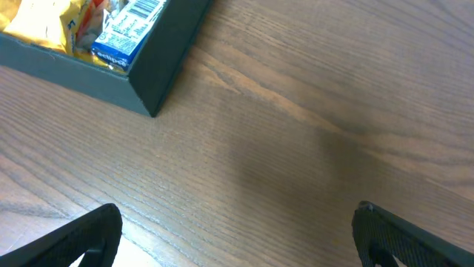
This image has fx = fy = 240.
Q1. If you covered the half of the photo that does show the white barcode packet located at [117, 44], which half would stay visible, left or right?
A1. right

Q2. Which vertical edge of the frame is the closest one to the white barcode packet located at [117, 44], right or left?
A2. left

